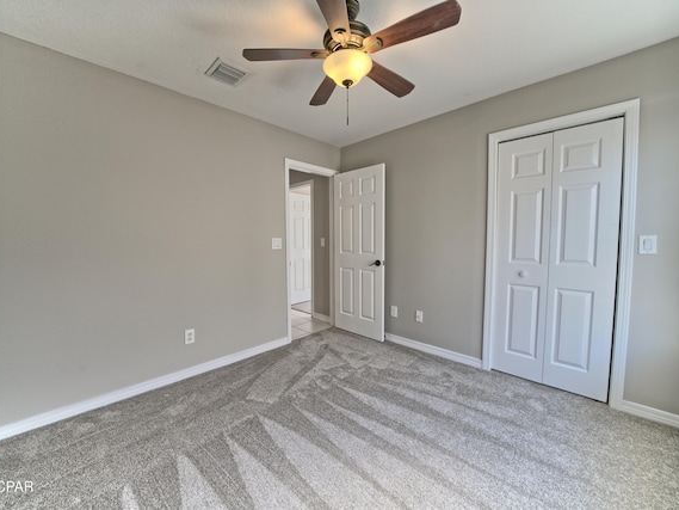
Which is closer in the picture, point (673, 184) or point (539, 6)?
point (539, 6)

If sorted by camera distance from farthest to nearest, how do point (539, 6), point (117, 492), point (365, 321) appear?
1. point (365, 321)
2. point (539, 6)
3. point (117, 492)

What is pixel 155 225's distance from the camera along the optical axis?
2.21 meters

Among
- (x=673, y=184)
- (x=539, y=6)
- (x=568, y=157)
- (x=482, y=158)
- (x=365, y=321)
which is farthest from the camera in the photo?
(x=365, y=321)

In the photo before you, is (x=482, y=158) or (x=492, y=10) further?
(x=482, y=158)

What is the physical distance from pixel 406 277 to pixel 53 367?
300 cm

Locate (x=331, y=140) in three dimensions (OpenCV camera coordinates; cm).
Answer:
(-11, -142, 353)

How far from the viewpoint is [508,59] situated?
2007 mm

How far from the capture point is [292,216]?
517cm

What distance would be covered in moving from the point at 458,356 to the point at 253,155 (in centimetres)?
282

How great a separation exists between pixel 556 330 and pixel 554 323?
0.06 metres

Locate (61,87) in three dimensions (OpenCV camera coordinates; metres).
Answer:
(-1.82, -1.09, 1.79)

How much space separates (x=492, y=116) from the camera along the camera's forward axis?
2.54 m

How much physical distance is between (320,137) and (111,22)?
2149mm

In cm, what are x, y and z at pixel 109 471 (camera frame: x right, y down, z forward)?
(-119, 112, 143)

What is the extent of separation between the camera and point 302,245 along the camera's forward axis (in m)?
5.32

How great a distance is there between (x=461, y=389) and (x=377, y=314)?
1214mm

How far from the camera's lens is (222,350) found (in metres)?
2.65

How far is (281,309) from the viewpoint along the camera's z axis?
3160 millimetres

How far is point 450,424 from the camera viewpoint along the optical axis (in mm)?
1853

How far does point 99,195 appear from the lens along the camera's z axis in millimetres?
1943

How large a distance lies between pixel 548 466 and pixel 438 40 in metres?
2.52

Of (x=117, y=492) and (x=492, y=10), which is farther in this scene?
(x=492, y=10)
